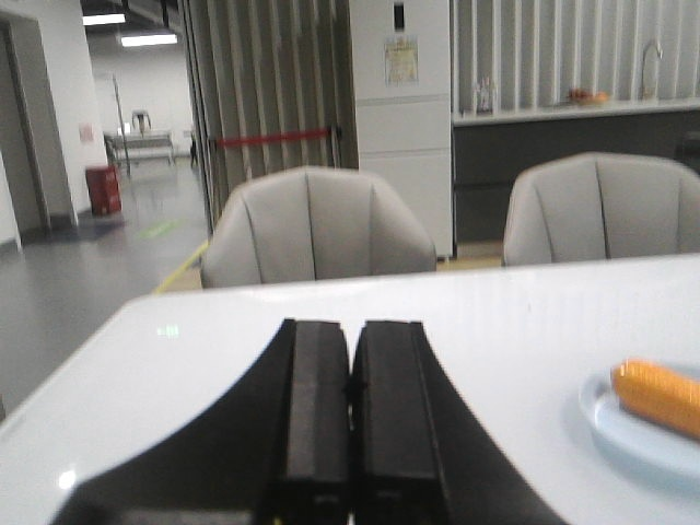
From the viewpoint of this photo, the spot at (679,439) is 0.464 m away.
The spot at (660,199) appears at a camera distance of 1.111 m.
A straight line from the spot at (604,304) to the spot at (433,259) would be 0.414 m long.
